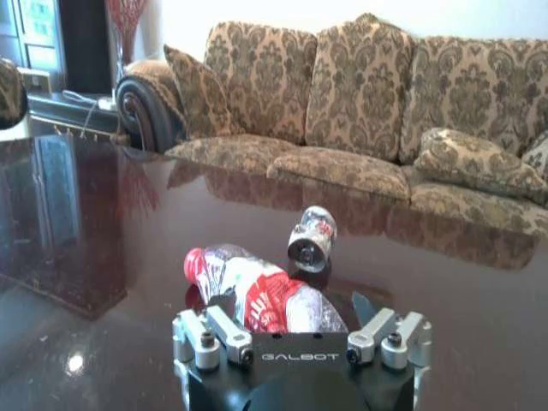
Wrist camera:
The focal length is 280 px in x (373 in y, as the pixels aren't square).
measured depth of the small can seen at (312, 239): 0.39 metres
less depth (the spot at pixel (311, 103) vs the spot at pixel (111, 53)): the spot at pixel (311, 103)
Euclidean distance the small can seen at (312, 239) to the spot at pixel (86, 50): 2.67 metres
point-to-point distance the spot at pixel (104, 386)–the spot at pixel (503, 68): 1.79 metres
